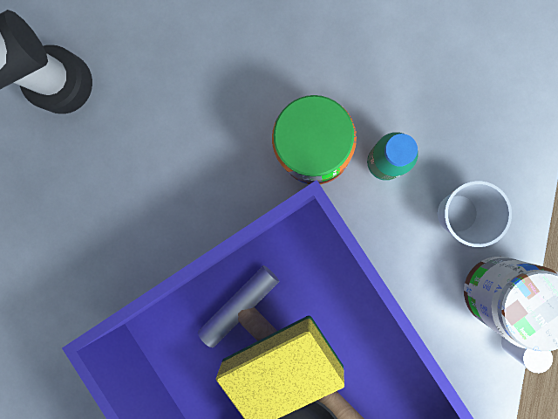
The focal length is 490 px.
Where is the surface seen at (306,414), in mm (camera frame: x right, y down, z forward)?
(33, 244, 579)

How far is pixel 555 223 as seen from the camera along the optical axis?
131.1 cm

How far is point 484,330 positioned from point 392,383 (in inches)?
4.95

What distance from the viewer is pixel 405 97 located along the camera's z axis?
0.576 meters

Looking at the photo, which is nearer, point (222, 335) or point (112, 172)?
point (222, 335)

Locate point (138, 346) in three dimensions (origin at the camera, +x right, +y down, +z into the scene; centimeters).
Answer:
(-17.1, 16.6, 60.0)

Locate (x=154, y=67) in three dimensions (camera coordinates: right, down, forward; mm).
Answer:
(-152, -174, 604)

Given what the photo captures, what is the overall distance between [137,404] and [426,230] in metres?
0.378

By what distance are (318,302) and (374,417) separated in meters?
0.152

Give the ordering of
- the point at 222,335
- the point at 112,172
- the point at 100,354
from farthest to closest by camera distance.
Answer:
the point at 112,172, the point at 222,335, the point at 100,354

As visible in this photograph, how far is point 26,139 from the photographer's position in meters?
0.618

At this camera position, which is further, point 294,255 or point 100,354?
point 294,255

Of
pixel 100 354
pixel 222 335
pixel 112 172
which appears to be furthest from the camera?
pixel 112 172

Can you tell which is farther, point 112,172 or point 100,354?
point 112,172

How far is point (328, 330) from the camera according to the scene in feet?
1.906

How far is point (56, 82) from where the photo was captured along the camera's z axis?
56.2cm

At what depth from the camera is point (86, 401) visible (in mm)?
611

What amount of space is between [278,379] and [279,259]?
0.471 ft

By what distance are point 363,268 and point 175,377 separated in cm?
28.8

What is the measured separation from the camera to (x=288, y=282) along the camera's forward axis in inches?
23.05

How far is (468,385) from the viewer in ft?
1.866

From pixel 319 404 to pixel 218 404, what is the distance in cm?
12.9

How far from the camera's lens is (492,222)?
20.59 inches
